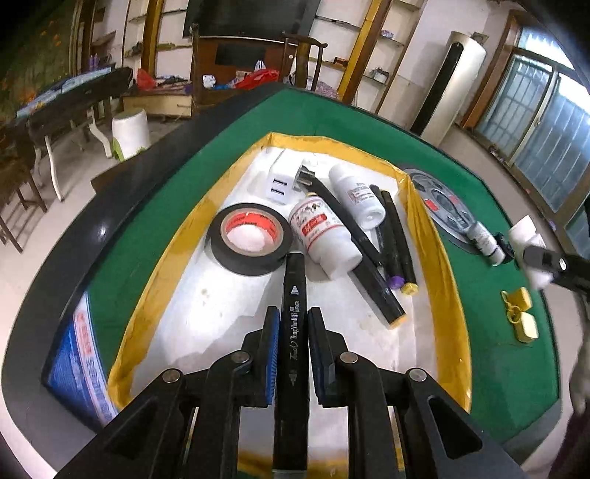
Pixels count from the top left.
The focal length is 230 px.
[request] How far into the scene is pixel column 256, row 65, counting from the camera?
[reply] 62.5 inches
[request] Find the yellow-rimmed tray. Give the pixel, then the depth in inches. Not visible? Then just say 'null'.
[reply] column 424, row 221, 7.8 inches
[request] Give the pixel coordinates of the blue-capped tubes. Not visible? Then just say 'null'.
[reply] null
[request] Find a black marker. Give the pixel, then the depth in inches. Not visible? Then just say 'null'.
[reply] column 292, row 332, 4.3 inches
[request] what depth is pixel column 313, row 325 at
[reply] 4.0 inches
